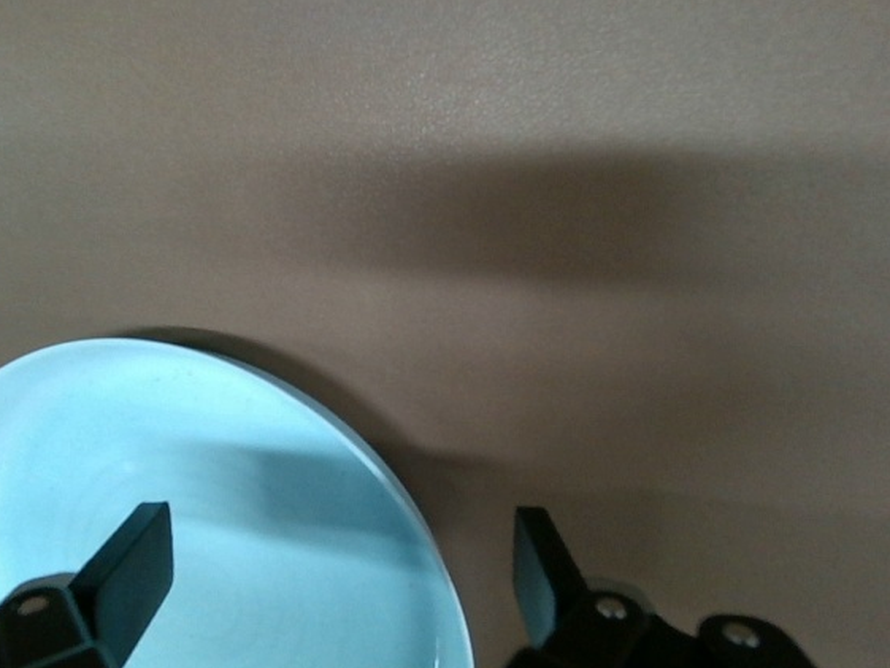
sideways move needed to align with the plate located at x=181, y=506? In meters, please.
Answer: Roughly 0.054 meters to the left for the plate located at x=181, y=506.
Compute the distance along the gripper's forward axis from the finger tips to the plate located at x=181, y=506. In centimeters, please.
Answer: About 2.9 centimeters along the axis.
